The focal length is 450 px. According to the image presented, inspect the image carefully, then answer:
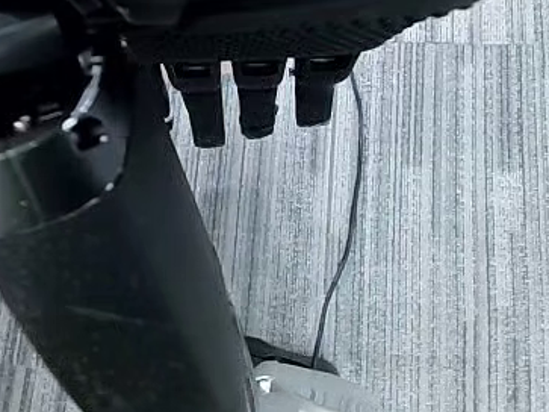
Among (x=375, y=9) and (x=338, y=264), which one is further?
(x=338, y=264)

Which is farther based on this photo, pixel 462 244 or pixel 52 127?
pixel 462 244

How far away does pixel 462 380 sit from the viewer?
53.5 cm

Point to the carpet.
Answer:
(517, 252)

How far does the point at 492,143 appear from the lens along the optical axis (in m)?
0.568

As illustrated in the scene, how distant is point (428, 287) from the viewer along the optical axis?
547 mm

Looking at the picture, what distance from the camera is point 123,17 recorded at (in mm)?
59

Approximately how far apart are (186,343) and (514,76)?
0.603 meters

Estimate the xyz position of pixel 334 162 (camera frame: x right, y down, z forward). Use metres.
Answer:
(0.071, -0.053, 0.566)

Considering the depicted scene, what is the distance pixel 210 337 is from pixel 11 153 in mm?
53

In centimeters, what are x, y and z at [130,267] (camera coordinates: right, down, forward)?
(-2.3, 1.0, 7.3)

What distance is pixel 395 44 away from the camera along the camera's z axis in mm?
586

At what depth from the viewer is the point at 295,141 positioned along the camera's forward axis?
569 millimetres

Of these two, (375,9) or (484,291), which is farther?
(484,291)

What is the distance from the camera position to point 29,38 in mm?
61

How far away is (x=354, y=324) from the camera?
0.540 metres

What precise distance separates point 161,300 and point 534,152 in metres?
0.584

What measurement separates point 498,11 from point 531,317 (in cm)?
36.0
